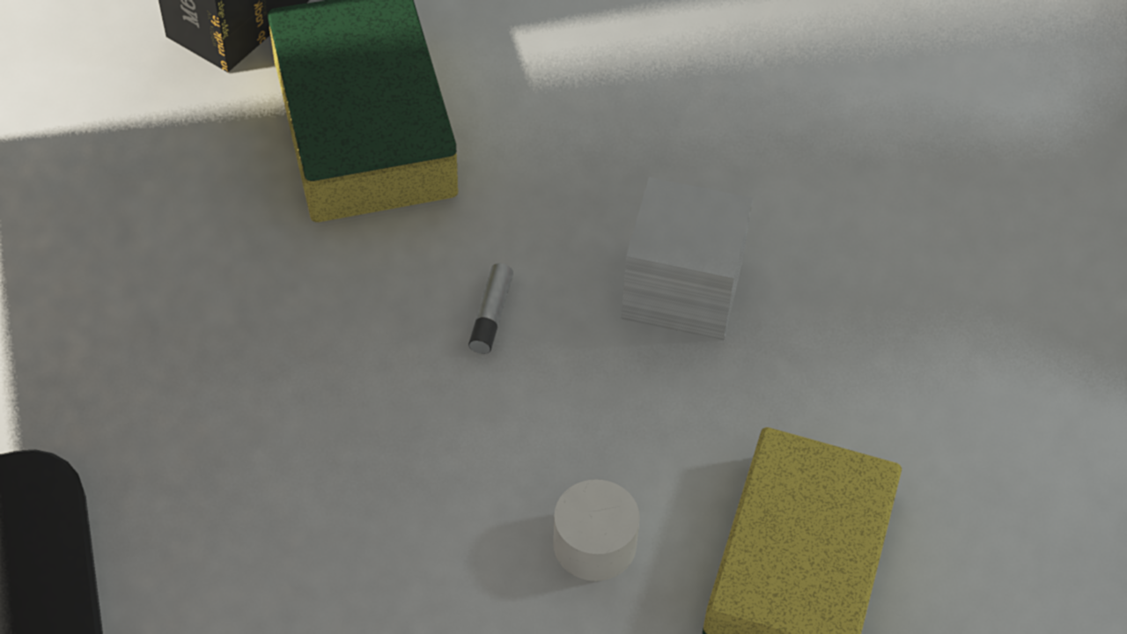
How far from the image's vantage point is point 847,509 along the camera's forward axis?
0.755 m

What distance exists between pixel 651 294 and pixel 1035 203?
0.202 m

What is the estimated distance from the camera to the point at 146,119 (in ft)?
2.962

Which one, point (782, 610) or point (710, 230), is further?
point (710, 230)

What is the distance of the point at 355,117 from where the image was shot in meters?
0.858

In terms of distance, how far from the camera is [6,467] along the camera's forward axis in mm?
775

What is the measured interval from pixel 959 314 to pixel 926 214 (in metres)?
0.059

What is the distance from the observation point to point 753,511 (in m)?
0.754

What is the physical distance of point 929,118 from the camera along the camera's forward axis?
0.915m

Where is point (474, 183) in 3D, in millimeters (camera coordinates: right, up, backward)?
(-42, 63, -884)

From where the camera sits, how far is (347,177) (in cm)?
84.6

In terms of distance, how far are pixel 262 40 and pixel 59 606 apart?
32.3 centimetres

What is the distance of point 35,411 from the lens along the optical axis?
2.636ft

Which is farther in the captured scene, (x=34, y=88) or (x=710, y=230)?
(x=34, y=88)

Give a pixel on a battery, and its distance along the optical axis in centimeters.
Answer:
(490, 308), 82.8 centimeters

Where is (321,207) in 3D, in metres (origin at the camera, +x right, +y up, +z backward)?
(-0.111, 0.050, -0.857)

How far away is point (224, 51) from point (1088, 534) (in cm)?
46.2

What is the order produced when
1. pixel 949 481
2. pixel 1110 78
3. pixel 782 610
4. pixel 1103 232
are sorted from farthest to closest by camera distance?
pixel 1110 78
pixel 1103 232
pixel 949 481
pixel 782 610
